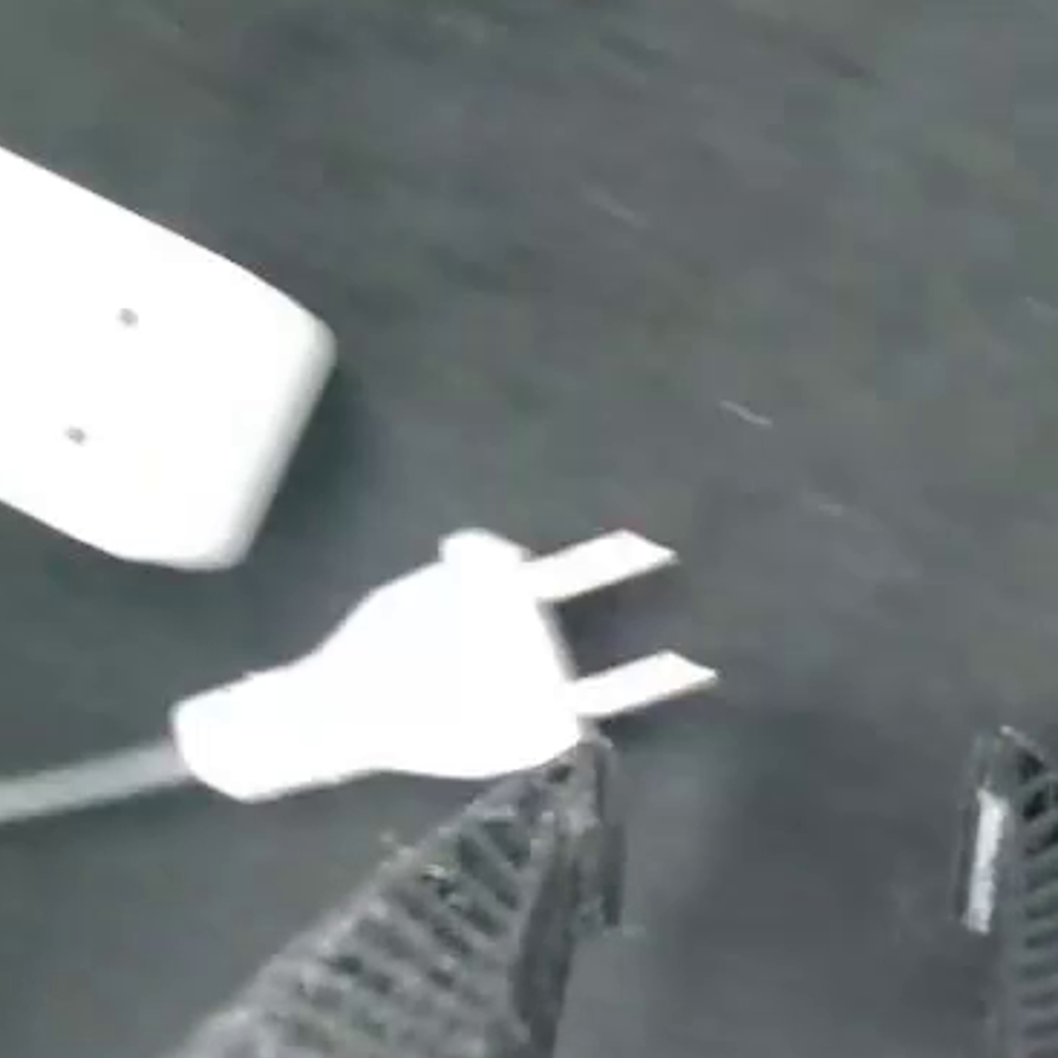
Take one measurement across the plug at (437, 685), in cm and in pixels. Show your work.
Actual span ≈ 2.2 cm
Opposite edges: (401, 579), (469, 778)
Apparent span = √((469 - 401)² + (778 - 579)²) = 210 px
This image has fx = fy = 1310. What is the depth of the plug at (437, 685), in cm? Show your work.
Distance = focal length × actual span / apparent span = 1310 × 2.2 / 210 = 13.7 cm
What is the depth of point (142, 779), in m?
0.144
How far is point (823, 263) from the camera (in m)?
0.140
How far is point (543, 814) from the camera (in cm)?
11.7
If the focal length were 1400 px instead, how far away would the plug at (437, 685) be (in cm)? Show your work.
Distance = focal length × actual span / apparent span = 1400 × 2.2 / 210 = 14.7 cm
